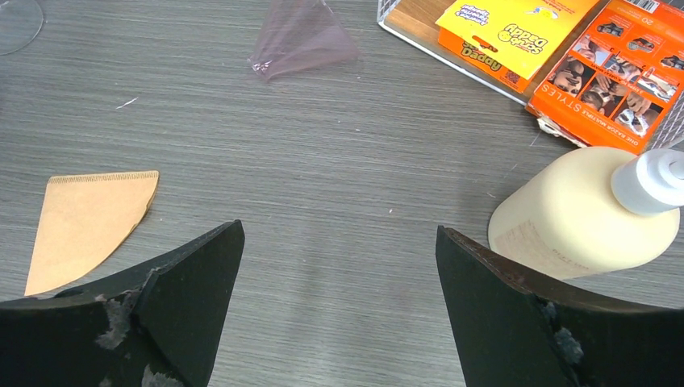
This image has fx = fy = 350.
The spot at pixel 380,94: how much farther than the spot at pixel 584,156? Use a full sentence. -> The spot at pixel 380,94 is farther from the camera than the spot at pixel 584,156 by 158 mm.
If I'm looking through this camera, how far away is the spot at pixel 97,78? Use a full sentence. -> The camera's distance to the spot at pixel 97,78 comes out to 394 mm.
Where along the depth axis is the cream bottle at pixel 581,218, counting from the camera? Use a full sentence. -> Seen from the camera, the cream bottle at pixel 581,218 lies at a depth of 200 mm.
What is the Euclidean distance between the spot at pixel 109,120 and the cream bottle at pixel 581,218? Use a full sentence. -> As the crow flies, the spot at pixel 109,120 to the cream bottle at pixel 581,218 is 439 mm.
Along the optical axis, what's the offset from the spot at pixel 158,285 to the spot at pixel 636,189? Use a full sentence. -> Subtracting the depth of the spot at pixel 158,285 from that of the spot at pixel 636,189 gives 89 mm.
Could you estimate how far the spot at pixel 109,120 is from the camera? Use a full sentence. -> From the lens, the spot at pixel 109,120 is about 374 mm away.
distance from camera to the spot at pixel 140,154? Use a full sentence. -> The camera's distance to the spot at pixel 140,154 comes out to 359 mm.
